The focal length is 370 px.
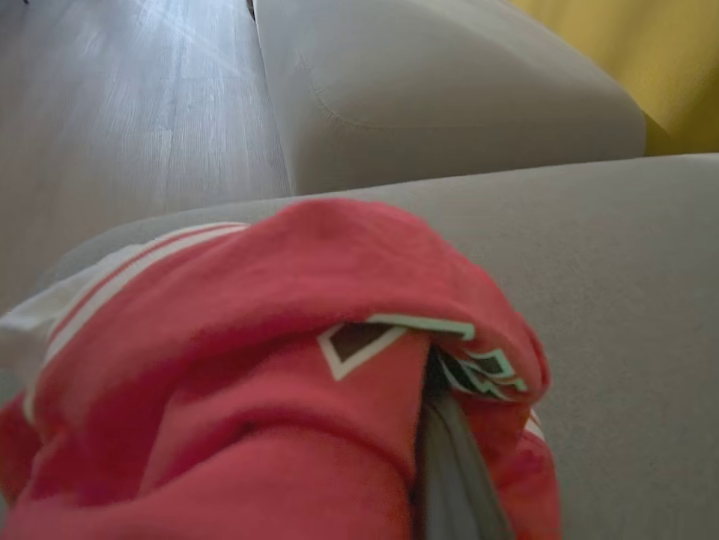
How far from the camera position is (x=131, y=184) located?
36.66 inches

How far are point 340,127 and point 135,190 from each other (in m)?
0.655

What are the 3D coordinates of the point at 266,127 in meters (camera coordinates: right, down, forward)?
(-0.282, -0.436, 1.158)

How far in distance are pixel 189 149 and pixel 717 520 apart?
1.181 m

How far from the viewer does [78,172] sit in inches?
37.47

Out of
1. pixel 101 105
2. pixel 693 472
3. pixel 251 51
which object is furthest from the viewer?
pixel 251 51

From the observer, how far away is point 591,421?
0.200 meters

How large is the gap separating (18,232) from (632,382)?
105.9cm

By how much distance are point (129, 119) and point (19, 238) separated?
514mm

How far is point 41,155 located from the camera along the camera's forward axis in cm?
99.5

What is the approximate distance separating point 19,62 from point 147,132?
76.1 centimetres

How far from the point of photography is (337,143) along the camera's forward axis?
0.483 metres

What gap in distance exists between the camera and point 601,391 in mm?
210

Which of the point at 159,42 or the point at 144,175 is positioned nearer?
the point at 144,175

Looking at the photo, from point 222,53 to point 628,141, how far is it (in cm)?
155.7

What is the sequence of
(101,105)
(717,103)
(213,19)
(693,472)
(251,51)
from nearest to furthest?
(693,472) < (717,103) < (101,105) < (251,51) < (213,19)

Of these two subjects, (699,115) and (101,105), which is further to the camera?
(101,105)

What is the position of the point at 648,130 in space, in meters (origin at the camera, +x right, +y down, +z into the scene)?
(0.455, -0.221, 0.538)

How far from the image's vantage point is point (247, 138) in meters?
1.107

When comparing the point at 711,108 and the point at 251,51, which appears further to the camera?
the point at 251,51

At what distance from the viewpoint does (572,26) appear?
0.643 metres

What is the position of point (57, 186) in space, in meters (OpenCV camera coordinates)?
(-0.704, -0.195, 0.914)

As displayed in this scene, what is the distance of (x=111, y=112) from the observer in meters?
1.165
